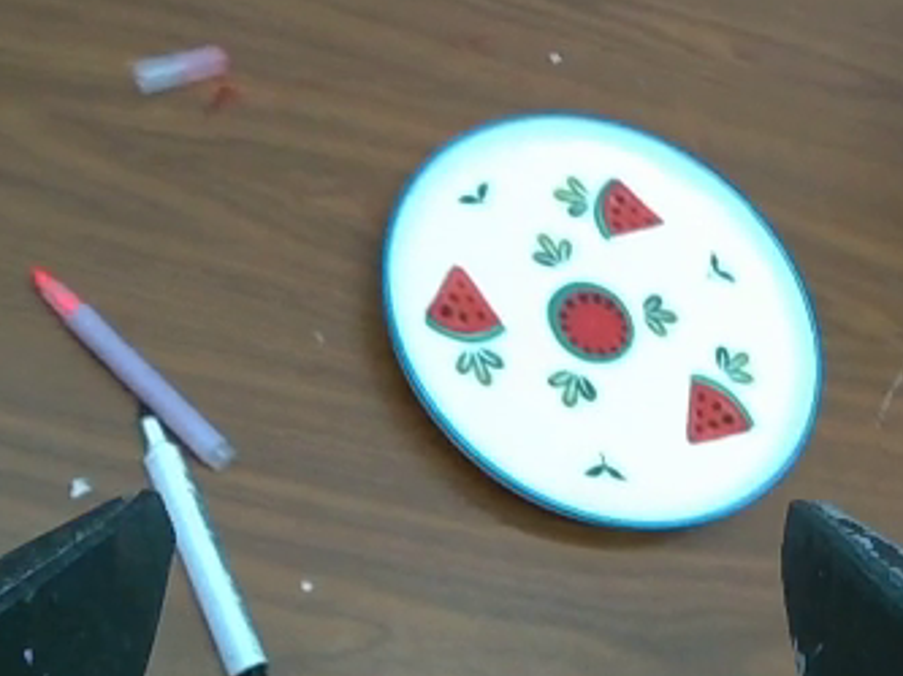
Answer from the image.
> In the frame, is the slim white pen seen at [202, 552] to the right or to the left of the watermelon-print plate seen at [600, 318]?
Left.
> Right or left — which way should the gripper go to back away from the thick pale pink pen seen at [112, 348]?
Right.
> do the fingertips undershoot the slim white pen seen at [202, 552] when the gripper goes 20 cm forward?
No.
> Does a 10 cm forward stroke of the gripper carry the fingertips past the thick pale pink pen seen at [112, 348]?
No.
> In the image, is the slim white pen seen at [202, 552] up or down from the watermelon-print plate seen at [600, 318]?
Down.
